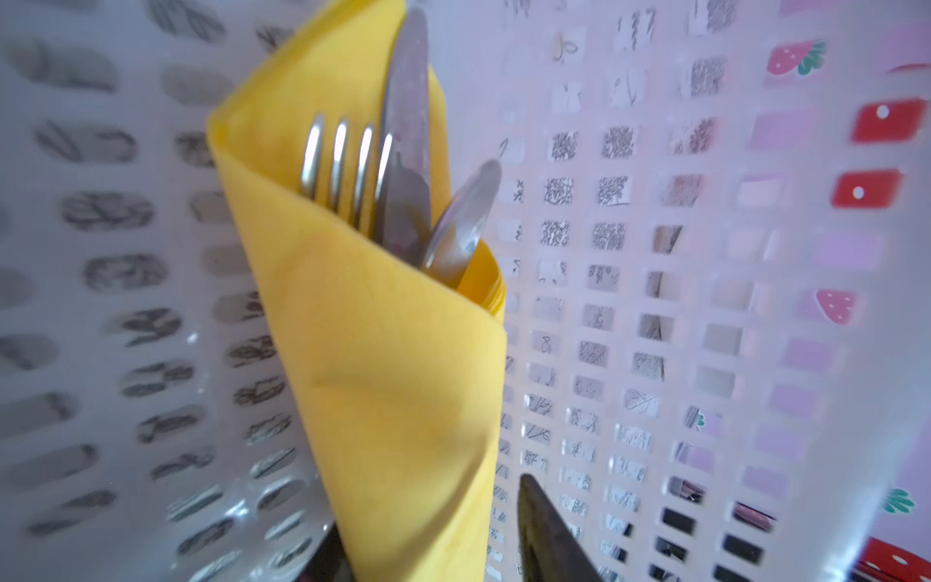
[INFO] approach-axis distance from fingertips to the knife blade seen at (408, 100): 0.027m
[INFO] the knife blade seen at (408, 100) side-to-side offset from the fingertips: left by 0.009m
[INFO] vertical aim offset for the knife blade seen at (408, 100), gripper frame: up by 0.094m
